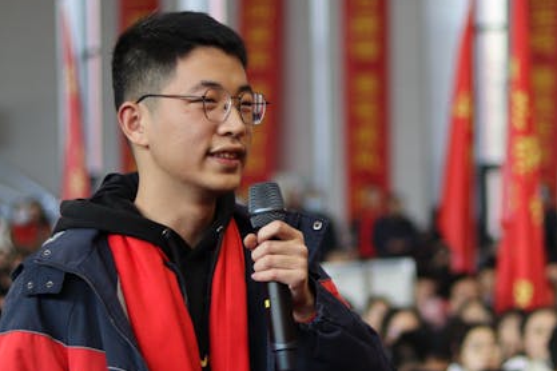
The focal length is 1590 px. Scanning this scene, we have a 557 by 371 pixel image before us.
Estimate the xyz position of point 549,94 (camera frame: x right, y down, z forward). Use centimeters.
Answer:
(254, -86, 1480)

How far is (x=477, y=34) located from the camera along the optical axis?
1621cm

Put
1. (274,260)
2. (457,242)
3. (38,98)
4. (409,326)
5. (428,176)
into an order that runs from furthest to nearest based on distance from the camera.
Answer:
(38,98) > (428,176) > (457,242) > (409,326) > (274,260)

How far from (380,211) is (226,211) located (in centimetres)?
1326

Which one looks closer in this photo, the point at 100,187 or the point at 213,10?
the point at 100,187

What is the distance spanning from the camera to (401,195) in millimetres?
15964

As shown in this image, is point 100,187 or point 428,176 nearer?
point 100,187

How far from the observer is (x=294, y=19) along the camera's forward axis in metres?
17.0

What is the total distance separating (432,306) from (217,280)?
25.2ft

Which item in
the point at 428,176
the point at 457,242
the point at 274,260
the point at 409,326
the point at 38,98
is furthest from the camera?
the point at 38,98

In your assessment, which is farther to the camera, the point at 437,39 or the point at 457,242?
the point at 437,39

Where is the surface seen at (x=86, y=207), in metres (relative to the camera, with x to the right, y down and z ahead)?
(-0.23, 0.03, 1.89)

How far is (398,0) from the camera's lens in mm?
16000

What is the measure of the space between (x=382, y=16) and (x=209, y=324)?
14.3 metres

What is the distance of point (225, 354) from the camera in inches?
72.9

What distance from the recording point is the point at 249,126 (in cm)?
188

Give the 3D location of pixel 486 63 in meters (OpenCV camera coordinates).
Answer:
(2.13, -1.25, 16.18)

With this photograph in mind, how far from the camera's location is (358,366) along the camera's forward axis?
1.81 m

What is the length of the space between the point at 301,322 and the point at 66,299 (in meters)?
0.27

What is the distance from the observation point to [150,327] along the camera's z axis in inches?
71.4

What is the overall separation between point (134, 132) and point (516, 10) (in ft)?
22.1

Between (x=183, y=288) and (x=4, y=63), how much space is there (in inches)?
750

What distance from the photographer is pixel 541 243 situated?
8393 millimetres
